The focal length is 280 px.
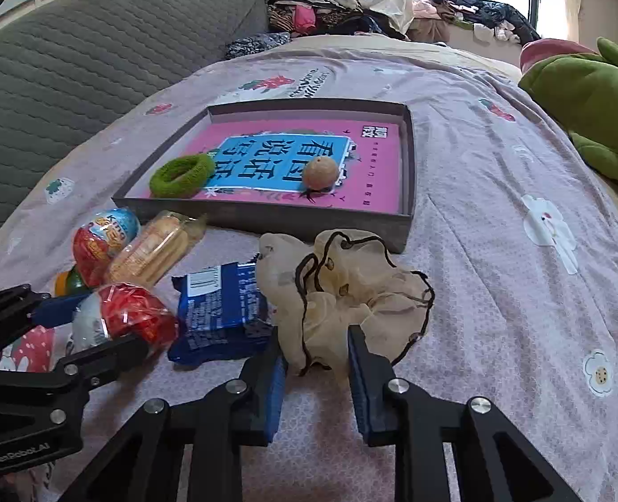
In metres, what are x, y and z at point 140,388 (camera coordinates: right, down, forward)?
(-0.103, 0.081, 0.128)

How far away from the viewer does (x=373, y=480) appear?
0.093 metres

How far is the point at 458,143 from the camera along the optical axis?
0.287m

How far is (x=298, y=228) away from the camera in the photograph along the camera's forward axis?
0.204m

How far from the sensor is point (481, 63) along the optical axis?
2.503 feet

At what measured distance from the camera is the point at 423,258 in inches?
7.20

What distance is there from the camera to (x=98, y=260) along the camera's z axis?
0.599 ft

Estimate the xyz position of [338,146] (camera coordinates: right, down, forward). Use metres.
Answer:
(0.033, -0.118, 0.293)

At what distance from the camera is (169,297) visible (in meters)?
0.179

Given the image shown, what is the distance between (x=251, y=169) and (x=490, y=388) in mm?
282

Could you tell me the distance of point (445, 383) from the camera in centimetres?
12.2

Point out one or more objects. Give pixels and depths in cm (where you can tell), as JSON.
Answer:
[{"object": "tray", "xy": [276, 220], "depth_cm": 20.4}, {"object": "beige scrunchie", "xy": [352, 282], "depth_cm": 12.3}, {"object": "grey quilted headboard", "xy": [76, 63]}]

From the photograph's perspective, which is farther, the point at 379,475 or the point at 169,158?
the point at 169,158

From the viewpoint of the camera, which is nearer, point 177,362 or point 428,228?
point 177,362

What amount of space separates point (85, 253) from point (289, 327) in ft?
0.650

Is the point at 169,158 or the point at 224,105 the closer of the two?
the point at 169,158

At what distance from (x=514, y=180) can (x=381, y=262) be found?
0.754 feet

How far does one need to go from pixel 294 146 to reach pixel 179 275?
196 mm
